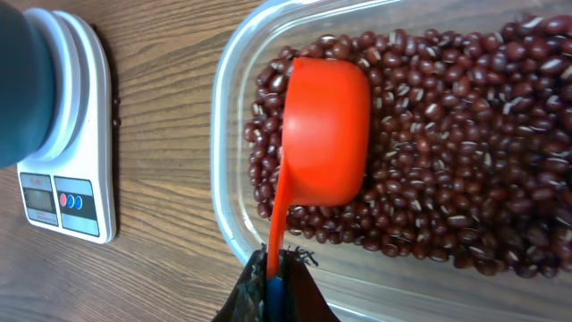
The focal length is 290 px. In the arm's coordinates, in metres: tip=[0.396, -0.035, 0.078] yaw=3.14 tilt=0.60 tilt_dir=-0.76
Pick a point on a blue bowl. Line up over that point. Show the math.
Blue bowl: at (27, 68)
Spot straight below the gripper: (325, 232)
Error right in the picture ≈ -0.233 m
Error up in the picture ≈ 0.100 m
Picture right, in the arm's axes = (cos(yaw), sin(yaw)) = (cos(3.14), sin(3.14)) = (-1.000, 0.002)
Picture up, in the arm's axes = (-sin(yaw), cos(yaw)) = (-0.002, -1.000)
Move = error right × picture right + error up × picture up = -0.233 × (-1.000, 0.002) + 0.100 × (-0.002, -1.000) = (0.233, -0.100) m
Target = tip + move = (0.396, -0.035) + (0.233, -0.100) = (0.629, -0.135) m
Length of the move = √(0.233² + (-0.100)²) = 0.254 m
Lined up to begin with (within 0.02 m)? 0.254 ≥ 0.02, so no
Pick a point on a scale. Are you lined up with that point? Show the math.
Scale: at (64, 173)
Spot straight below the gripper: (325, 232)
Error right in the picture ≈ -0.272 m
Error up in the picture ≈ 0.014 m
Picture right, in the arm's axes = (cos(yaw), sin(yaw)) = (cos(3.14), sin(3.14)) = (-1.000, 0.002)
Picture up, in the arm's axes = (-sin(yaw), cos(yaw)) = (-0.002, -1.000)
Move = error right × picture right + error up × picture up = -0.272 × (-1.000, 0.002) + 0.014 × (-0.002, -1.000) = (0.272, -0.015) m
Target = tip + move = (0.396, -0.035) + (0.272, -0.015) = (0.668, -0.050) m
Length of the move = √(0.272² + (-0.015)²) = 0.272 m
Lined up (within 0.02 m)? 0.272 ≥ 0.02, so no
